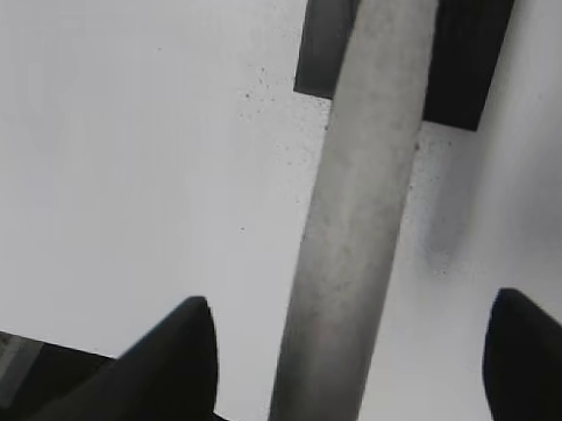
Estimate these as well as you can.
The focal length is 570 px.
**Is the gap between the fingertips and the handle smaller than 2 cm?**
No.

